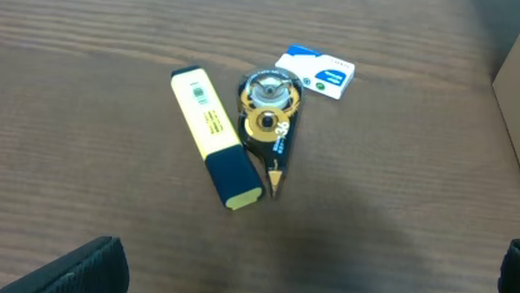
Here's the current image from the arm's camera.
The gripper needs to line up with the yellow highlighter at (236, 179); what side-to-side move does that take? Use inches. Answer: Should be 1.7 in left.
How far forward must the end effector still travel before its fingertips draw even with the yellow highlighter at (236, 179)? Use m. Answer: Close to 0.125 m.
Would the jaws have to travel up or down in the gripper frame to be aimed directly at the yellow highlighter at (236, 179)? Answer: Move the gripper down.
